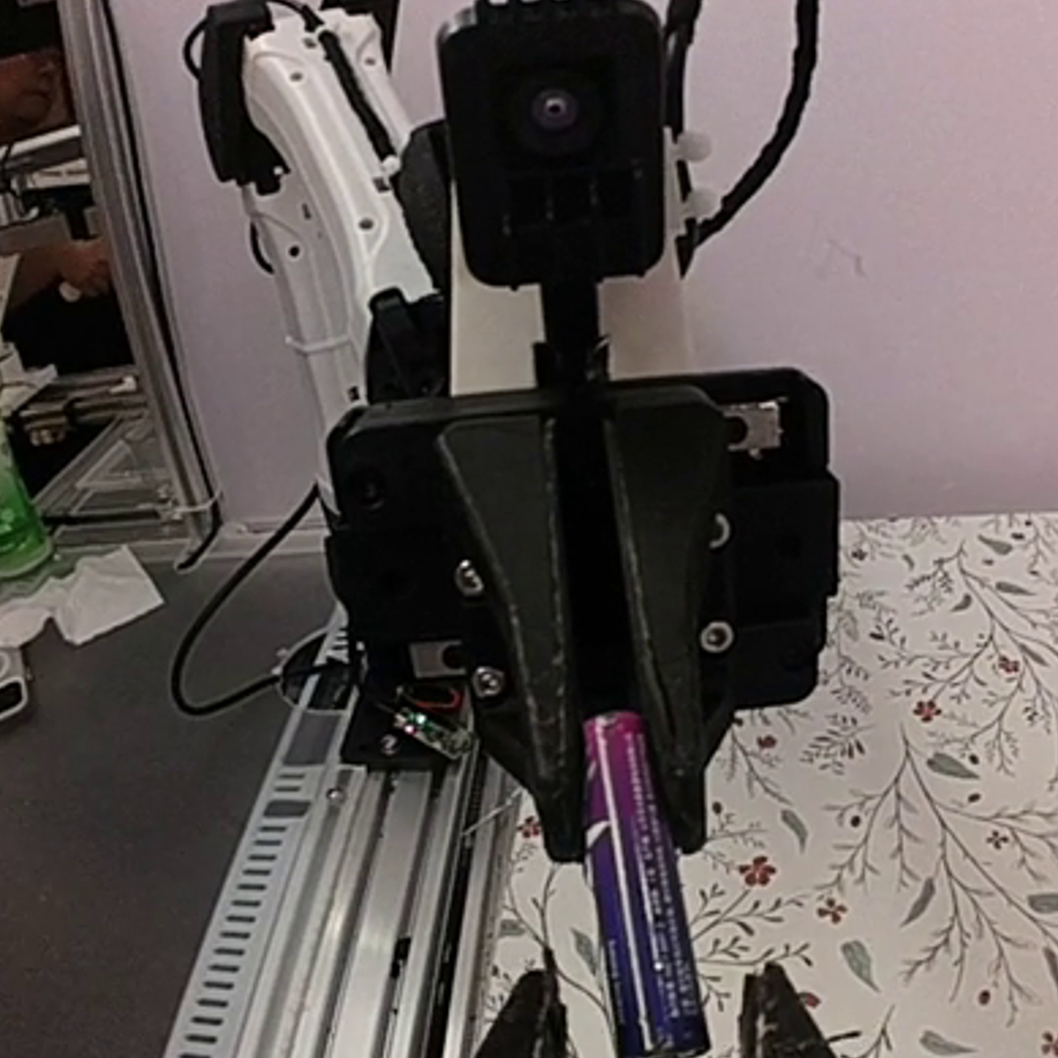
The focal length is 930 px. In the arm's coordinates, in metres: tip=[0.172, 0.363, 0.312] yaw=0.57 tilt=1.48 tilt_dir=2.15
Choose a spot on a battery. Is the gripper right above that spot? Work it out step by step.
Battery: at (629, 852)
Where the gripper would land: (649, 1001)
Error right in the picture ≈ -0.001 m
Error up in the picture ≈ 0.013 m
Picture right, in the arm's axes = (cos(yaw), sin(yaw)) = (cos(0.57), sin(0.57)) = (0.842, 0.540)
Picture up, in the arm's axes = (-sin(yaw), cos(yaw)) = (-0.540, 0.842)
Move = error right * picture right + error up * picture up = -0.001 * (0.842, 0.540) + 0.013 * (-0.540, 0.842) = (-0.008, 0.010) m
Target = tip + move = (0.172, 0.363) + (-0.008, 0.010) = (0.164, 0.373) m
Length of the move = sqrt((-0.008)^2 + 0.010^2) = 0.013 m
Lined up (within 0.02 m)? 0.013 < 0.02, so yes
